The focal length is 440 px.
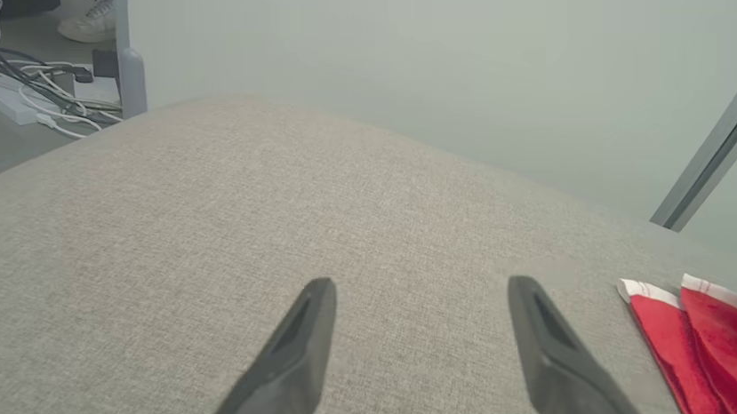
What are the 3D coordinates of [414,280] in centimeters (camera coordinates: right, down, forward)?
(2.7, 4.4, 25.7)

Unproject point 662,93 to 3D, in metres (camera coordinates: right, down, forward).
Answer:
(0.433, -0.169, 0.601)

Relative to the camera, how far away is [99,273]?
0.229m

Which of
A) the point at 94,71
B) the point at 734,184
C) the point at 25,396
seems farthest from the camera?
the point at 94,71

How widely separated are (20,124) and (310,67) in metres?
0.857

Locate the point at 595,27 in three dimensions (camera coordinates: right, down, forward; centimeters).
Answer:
(31.7, -25.3, 58.9)

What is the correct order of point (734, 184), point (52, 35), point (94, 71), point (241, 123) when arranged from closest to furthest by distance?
point (241, 123), point (734, 184), point (94, 71), point (52, 35)

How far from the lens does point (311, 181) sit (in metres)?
0.337

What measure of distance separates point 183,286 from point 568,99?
0.608 m

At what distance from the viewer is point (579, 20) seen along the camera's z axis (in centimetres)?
59.1

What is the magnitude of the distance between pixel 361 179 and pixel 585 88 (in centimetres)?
45.7

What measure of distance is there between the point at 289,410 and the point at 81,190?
0.270 metres

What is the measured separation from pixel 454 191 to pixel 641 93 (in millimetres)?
436

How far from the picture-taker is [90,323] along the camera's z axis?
0.203 m

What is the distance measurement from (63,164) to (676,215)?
816mm

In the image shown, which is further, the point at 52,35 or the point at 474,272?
the point at 52,35

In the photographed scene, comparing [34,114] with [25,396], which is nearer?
[25,396]

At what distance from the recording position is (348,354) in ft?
0.678

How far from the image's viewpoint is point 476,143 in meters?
0.718

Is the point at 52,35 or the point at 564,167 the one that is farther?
the point at 52,35

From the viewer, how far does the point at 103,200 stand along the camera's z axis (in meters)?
0.280

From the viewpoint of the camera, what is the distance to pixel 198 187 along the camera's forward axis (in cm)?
30.6

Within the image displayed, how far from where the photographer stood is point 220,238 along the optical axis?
26.4 centimetres
